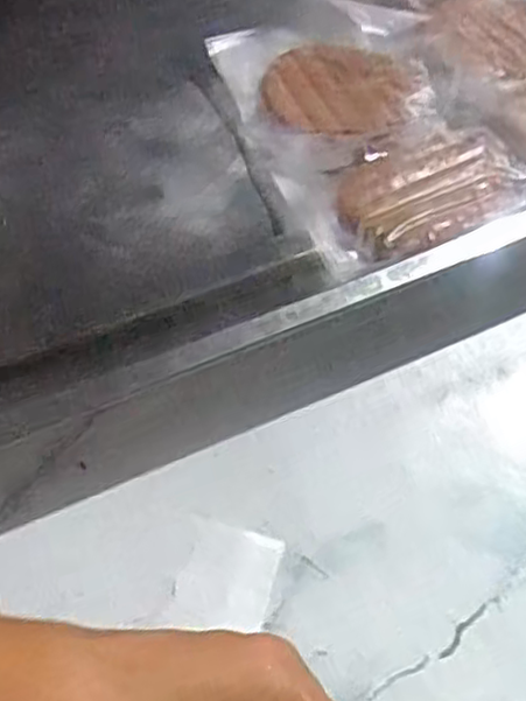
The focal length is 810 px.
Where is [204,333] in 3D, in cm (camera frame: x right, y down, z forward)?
(-2.7, -0.8, 37.3)

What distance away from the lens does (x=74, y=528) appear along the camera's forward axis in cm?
33.0

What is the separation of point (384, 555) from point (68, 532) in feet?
0.42

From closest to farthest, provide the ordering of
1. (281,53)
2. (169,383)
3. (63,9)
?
(169,383) → (281,53) → (63,9)

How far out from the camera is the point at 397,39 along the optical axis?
0.43m

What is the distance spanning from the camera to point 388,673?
0.31 metres

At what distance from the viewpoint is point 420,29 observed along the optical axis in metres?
0.43

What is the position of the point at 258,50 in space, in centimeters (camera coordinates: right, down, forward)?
(-0.3, -16.3, 43.8)

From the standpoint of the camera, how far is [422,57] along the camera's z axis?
16.68 inches

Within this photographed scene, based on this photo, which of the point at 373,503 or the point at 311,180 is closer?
the point at 373,503

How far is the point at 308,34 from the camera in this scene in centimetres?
43.5

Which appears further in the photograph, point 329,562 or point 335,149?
point 335,149

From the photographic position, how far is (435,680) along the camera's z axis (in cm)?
30.4

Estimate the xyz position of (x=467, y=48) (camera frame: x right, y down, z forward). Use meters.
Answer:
(0.108, -0.160, 0.428)

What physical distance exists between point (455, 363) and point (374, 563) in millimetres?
95

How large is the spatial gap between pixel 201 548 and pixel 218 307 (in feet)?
0.37

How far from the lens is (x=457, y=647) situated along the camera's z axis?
1.011 ft

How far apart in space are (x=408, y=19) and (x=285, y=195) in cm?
12.4

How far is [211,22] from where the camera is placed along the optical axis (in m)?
0.48

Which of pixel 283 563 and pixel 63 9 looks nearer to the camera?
pixel 283 563

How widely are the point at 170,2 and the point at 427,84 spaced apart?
184 millimetres

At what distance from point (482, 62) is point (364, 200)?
10.6 cm

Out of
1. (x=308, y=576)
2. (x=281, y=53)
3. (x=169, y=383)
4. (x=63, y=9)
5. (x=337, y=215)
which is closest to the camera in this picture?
(x=308, y=576)
